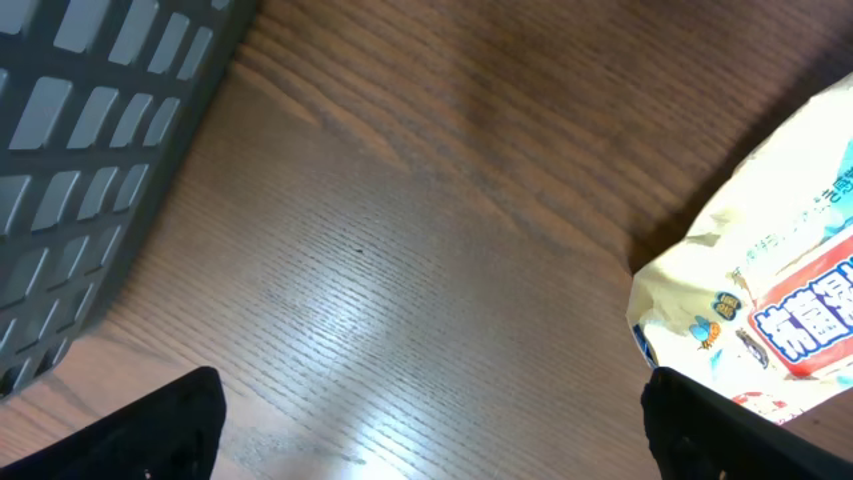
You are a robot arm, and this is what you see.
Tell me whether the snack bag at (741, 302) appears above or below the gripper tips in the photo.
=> The snack bag at (741, 302) appears above the gripper tips in the photo.
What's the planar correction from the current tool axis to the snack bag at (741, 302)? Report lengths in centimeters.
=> Go 16.0cm right and 5.2cm down.
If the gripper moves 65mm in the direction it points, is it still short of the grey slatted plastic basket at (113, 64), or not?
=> Yes
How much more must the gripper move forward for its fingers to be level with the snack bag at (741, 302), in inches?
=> About 4.4in.
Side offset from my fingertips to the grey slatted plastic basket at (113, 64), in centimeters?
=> Should be 11.2cm left.
